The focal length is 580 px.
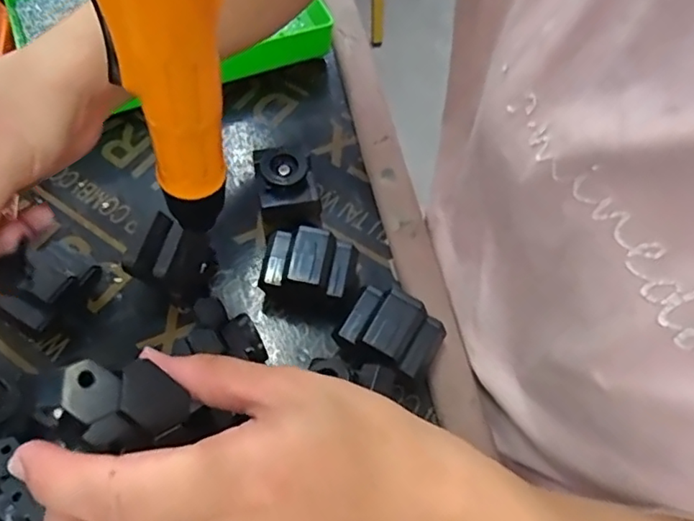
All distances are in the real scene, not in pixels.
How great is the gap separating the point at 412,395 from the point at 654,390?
0.542 feet

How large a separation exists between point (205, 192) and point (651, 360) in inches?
7.88

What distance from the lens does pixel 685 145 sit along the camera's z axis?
0.20 meters

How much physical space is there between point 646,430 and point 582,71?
14.4cm

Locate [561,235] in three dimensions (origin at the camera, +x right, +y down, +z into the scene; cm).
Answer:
(9.5, -1.1, 26.3)

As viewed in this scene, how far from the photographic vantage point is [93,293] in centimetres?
37.8

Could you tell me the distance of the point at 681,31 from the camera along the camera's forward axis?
0.651 feet

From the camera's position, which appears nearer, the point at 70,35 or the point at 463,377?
the point at 70,35

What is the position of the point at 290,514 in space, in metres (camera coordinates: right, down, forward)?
(-0.016, 0.072, 0.162)

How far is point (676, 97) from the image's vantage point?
0.20 m

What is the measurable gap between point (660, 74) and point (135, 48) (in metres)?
0.18

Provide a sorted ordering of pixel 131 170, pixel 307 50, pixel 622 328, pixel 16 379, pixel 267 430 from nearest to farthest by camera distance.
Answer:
pixel 267 430, pixel 622 328, pixel 16 379, pixel 131 170, pixel 307 50

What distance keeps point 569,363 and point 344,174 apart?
0.745 feet

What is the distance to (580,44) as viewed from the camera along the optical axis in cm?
23.5

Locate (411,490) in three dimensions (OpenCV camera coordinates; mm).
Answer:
(21, 75, 190)

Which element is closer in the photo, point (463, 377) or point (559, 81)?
point (559, 81)

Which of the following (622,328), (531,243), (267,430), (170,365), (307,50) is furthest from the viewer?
(307,50)

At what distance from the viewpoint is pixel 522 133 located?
267 mm

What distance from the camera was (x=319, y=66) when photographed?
496 mm

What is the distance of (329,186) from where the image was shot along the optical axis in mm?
431

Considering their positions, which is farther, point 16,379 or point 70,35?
point 16,379

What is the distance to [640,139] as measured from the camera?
0.21 meters

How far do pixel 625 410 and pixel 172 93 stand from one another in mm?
219
